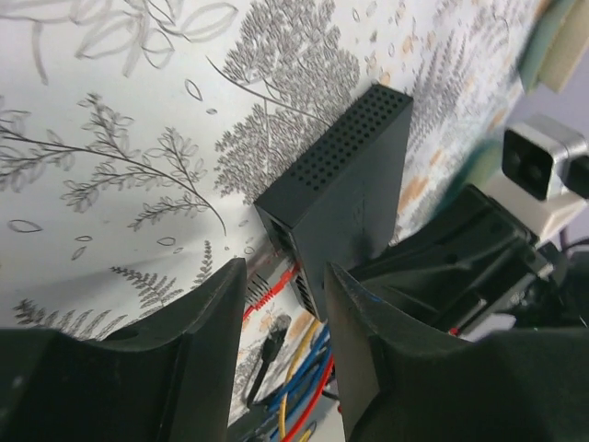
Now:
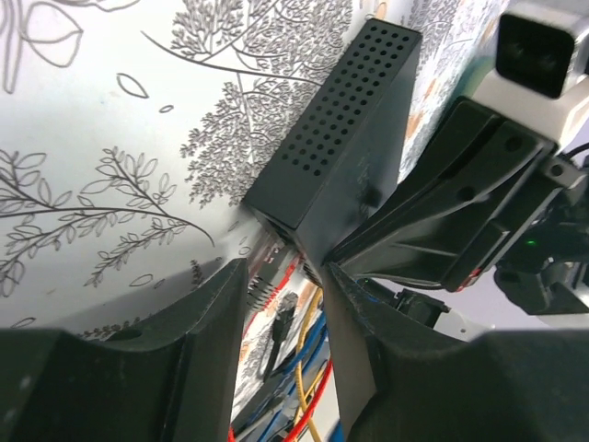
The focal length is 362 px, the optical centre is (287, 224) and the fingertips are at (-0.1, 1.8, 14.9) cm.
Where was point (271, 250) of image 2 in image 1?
[271, 257]
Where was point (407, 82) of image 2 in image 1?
[398, 134]
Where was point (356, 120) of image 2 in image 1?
[353, 153]
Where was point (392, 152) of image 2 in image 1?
[386, 197]
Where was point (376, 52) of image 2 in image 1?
[376, 107]
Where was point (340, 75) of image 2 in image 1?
[345, 120]
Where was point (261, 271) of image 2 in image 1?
[259, 270]
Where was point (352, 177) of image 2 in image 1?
[347, 201]
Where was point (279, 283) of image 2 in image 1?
[274, 285]
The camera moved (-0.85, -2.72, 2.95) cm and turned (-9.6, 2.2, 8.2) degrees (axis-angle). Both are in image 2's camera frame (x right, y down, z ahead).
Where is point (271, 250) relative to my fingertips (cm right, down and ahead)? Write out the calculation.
Match in image 1: (271, 257)
Lens distortion: small
Corrected for the turn = (271, 257) rotated by (9.6, -2.2, -8.2) degrees = (258, 199)
Parallax in y = 199 − 250 = -51 px
Pixels from centre = 199 − 224 = -25 px
Depth = (focal length × move down − pixels from centre × move ahead) / parallax = (362 × (-2.72) − (-25) × 2.95) / (-51) = (-984.64 − (-73.75)) / (-51) = -910.89 / (-51) = 17.9 cm
Right of the camera = (x − centre x) × depth / focal length = (271 − 287) × 17.9 / 362 = -0.8 cm
Down from the camera = (y − centre y) × depth / focal length = (250 − 224) × 17.9 / 362 = 1.3 cm
Offset = (right, down, depth) − fingertips = (-0.8, 1.3, 17.9) − (-0.1, 1.8, 14.9) = (-0.7, -0.5, 3.0) cm
Between the fingers? no
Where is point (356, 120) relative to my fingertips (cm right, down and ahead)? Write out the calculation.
Match in image 1: (353, 153)
Lens distortion: small
Corrected for the turn = (353, 153) rotated by (9.6, -2.2, -8.2) degrees = (326, 80)
Parallax in y = 80 − 120 = -40 px
Pixels from centre = 80 − 224 = -144 px
Depth = (focal length × move down − pixels from centre × move ahead) / parallax = (362 × (-2.72) − (-144) × 2.95) / (-40) = (-984.64 − (-424.8)) / (-40) = -559.84 / (-40) = 14.0 cm
Right of the camera = (x − centre x) × depth / focal length = (356 − 287) × 14.0 / 362 = 2.7 cm
Down from the camera = (y − centre y) × depth / focal length = (120 − 224) × 14.0 / 362 = -4.0 cm
Offset = (right, down, depth) − fingertips = (2.7, -4.0, 14.0) − (-0.1, 1.8, 14.9) = (2.8, -5.8, -0.9) cm
Between the fingers? no
